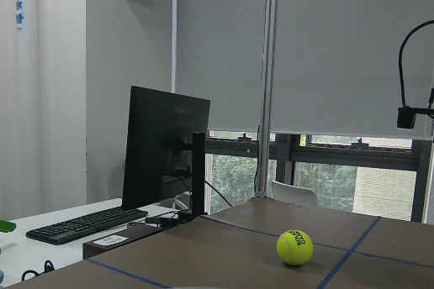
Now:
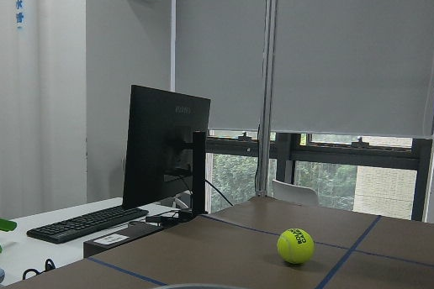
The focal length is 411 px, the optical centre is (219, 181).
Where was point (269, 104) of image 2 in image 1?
[269, 105]
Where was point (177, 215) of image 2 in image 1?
[176, 216]
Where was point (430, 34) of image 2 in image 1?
[429, 35]
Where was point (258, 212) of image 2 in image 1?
[258, 214]
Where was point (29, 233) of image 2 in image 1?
[28, 234]
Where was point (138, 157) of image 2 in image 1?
[137, 158]
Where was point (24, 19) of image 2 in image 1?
[24, 20]
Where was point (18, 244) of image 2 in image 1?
[17, 246]
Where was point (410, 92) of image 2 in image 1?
[410, 93]
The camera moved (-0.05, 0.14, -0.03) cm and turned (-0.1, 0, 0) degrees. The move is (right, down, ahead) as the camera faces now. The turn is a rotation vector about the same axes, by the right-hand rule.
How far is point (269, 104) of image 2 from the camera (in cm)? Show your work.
Match in image 1: (269, 105)
Lens distortion: small
With the camera's turn undone = (269, 105) rotated by (0.1, 0, 0) degrees = (269, 104)
Disparity in x = 269 - 269 = 0 px, too small to triangulate
Depth by eye: about 141.7 cm
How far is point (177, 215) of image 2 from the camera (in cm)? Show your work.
Match in image 1: (176, 216)
Lens distortion: small
With the camera's turn undone = (176, 216) rotated by (0.1, 0, 0) degrees = (176, 215)
Disparity in x = 176 - 177 = -1 px, too small to triangulate
Depth by eye: about 129.5 cm
